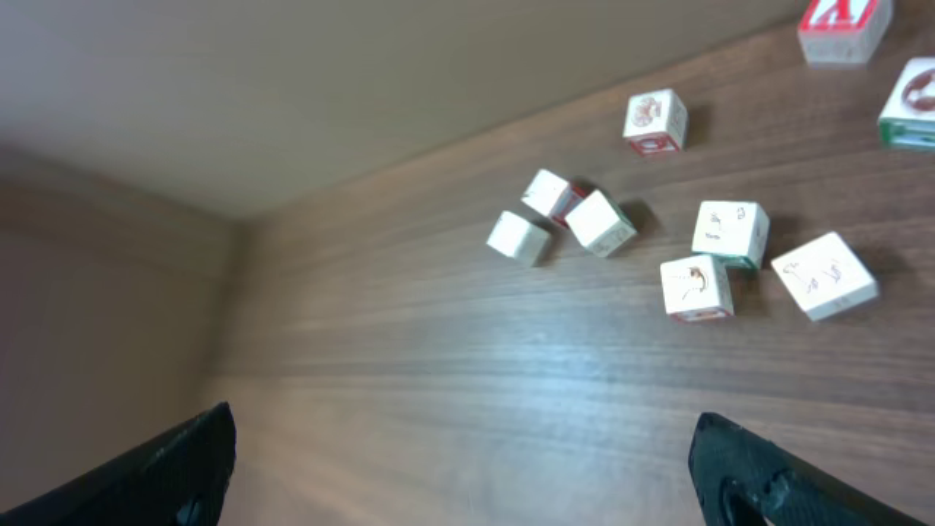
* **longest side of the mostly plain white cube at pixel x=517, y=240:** 4.3 centimetres
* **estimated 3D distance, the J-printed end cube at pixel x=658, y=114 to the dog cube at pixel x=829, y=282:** 14.3 centimetres
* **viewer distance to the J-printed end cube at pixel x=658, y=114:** 30.6 centimetres
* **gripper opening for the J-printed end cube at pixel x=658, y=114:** 4.4 centimetres
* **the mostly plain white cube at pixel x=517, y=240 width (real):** 2.9 centimetres
